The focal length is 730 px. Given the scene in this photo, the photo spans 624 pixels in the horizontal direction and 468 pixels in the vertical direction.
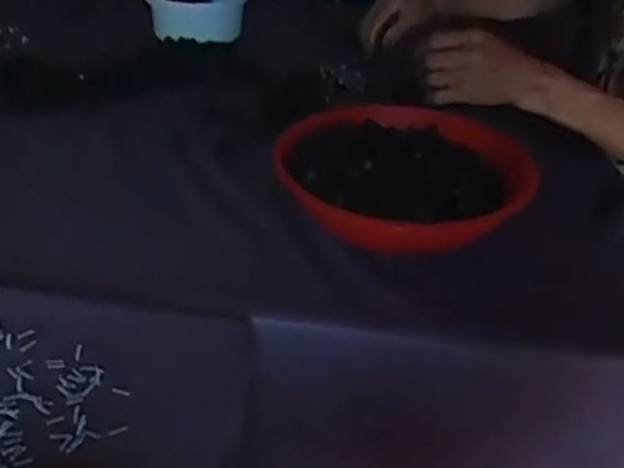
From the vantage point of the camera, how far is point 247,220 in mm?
793

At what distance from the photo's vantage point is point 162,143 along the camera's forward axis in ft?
2.794

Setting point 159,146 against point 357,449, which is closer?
point 357,449

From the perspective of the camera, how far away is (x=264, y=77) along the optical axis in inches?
43.21

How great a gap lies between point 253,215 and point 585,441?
0.388m

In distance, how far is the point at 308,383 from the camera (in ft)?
2.226

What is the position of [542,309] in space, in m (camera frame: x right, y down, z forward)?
(0.264, 0.087, 0.867)

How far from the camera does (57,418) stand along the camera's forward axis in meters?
0.515

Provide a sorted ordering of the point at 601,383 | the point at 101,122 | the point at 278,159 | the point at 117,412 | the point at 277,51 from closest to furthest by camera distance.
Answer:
the point at 117,412 → the point at 601,383 → the point at 278,159 → the point at 101,122 → the point at 277,51

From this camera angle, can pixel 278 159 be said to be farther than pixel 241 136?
No

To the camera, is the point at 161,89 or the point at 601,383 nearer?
the point at 601,383

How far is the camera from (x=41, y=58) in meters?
1.105

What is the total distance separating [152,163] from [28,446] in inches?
15.90

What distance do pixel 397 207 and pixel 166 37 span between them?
2.287ft

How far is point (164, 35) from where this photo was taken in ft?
3.876

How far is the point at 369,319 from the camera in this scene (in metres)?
0.641

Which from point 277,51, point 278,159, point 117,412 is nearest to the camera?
point 117,412

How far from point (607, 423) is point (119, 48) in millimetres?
833

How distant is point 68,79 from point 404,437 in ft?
2.156

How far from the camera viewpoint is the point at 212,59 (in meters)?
1.149

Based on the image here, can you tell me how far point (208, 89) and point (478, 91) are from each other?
478 mm

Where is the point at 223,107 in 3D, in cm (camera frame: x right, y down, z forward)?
(-12.5, -17.9, 103.1)

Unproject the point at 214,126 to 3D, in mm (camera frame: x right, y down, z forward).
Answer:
(-132, -146, 992)
